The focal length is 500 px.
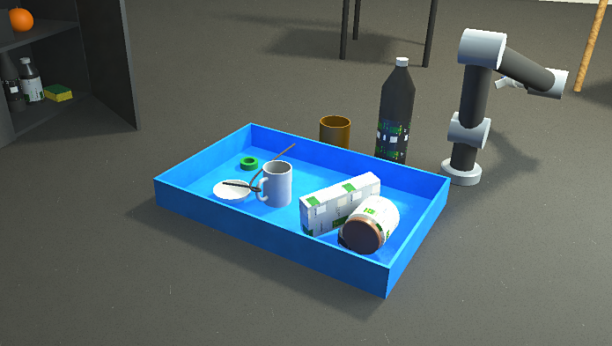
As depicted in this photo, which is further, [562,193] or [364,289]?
[562,193]

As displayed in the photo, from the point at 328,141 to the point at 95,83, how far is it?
927 mm

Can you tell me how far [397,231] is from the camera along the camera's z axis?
1153 millimetres

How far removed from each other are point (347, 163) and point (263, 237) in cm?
39.4

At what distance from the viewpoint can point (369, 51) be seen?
8.132ft

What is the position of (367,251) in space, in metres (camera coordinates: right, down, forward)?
(0.122, 0.155, 1.000)

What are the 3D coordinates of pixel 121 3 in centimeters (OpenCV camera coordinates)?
(-52.5, -48.5, 139.2)

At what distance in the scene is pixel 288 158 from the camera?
1447 millimetres

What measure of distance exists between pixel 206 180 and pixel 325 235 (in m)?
0.382

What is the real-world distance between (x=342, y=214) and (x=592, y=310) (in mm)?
501

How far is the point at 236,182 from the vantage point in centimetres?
127.6

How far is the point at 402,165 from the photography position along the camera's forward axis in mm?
1280

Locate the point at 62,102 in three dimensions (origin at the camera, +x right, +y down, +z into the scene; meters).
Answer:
(-0.872, -0.252, 1.743)

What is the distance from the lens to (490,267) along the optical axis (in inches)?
41.83

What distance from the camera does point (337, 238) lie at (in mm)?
1102

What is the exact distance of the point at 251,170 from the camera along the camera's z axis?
4.516 feet

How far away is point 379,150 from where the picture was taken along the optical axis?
4.557 ft

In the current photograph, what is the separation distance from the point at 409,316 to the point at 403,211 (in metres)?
0.345

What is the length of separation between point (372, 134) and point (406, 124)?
28.6 centimetres
